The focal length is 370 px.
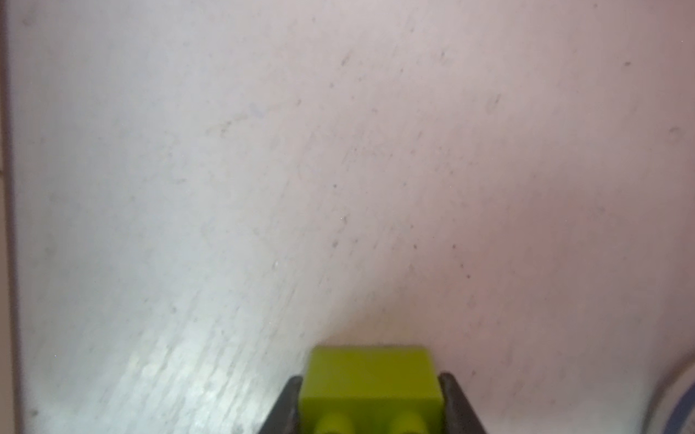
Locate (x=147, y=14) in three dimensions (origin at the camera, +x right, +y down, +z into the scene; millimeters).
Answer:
(-47, -45, 88)

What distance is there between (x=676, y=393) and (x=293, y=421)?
9.9cm

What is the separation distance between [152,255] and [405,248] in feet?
0.215

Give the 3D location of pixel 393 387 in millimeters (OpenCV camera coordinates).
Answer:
(11, 35, 85)

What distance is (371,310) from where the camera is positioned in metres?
0.103

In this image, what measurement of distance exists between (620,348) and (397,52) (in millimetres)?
99

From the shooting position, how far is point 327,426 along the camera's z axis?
0.258 ft

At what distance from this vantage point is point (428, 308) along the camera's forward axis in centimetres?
10.3

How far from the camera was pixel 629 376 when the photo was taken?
10.3 cm

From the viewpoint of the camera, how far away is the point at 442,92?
9.1 centimetres

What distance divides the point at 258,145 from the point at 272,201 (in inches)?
0.54

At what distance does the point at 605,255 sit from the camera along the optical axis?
0.320 feet

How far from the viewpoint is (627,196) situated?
0.094m

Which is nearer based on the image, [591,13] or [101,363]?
[591,13]

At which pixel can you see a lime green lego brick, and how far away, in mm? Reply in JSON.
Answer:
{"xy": [370, 426], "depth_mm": 81}

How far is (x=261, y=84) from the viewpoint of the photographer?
0.091 m
